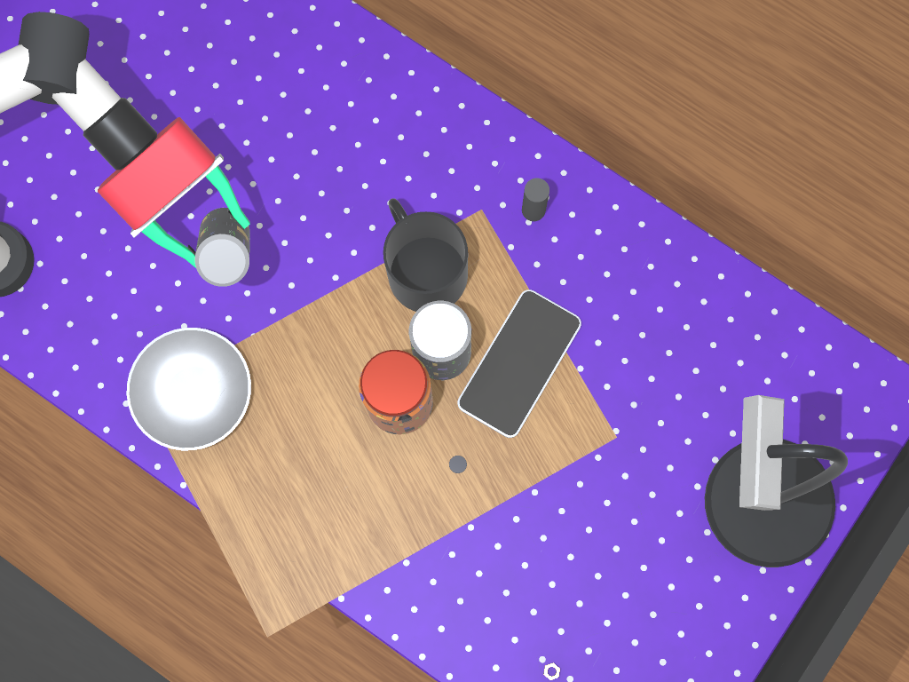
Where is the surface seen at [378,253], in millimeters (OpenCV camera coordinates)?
(-87, -101, 1574)

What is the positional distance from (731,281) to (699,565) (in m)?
0.324

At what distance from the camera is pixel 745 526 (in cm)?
149.2

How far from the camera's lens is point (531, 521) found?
1513 mm

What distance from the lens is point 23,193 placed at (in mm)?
1592

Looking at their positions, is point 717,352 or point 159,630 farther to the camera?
point 159,630

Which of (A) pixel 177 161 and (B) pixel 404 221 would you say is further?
(B) pixel 404 221

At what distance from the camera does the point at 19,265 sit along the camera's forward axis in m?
1.539

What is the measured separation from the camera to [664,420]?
60.37 inches

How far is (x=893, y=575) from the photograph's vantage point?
237.4 cm

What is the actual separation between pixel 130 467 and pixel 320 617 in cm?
43.0

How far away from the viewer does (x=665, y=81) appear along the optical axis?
2555 mm

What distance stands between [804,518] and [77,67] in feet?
2.927

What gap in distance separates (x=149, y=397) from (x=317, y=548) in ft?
0.833

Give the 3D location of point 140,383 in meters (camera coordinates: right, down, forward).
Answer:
(-0.351, 0.047, 1.530)

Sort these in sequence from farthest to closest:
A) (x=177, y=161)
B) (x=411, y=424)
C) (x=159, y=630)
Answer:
(x=159, y=630) > (x=411, y=424) > (x=177, y=161)

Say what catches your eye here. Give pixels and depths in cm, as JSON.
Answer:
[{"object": "mug", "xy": [424, 257], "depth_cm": 156.8}, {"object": "cylinder", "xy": [535, 199], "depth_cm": 150.7}]

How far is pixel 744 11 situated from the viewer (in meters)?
2.581
